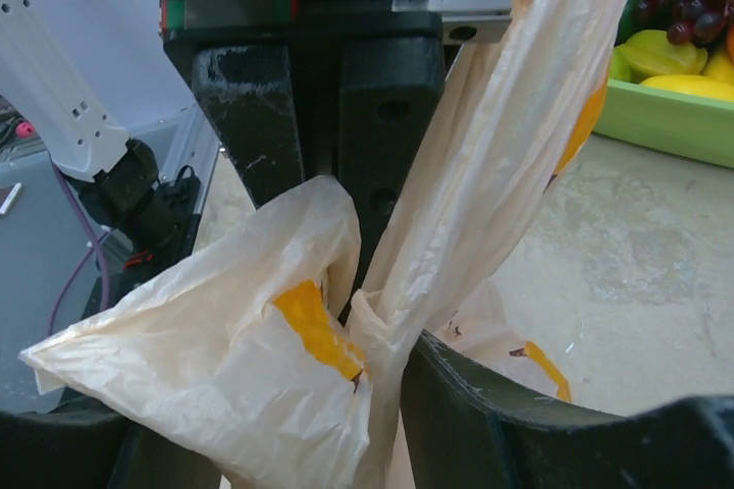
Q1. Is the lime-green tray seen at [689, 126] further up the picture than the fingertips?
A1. Yes.

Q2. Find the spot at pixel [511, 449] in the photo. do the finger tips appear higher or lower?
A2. In the photo, the finger tips appear higher than the spot at pixel [511, 449].

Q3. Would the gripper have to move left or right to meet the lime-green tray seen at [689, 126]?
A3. To center on the lime-green tray seen at [689, 126], the arm must translate right.

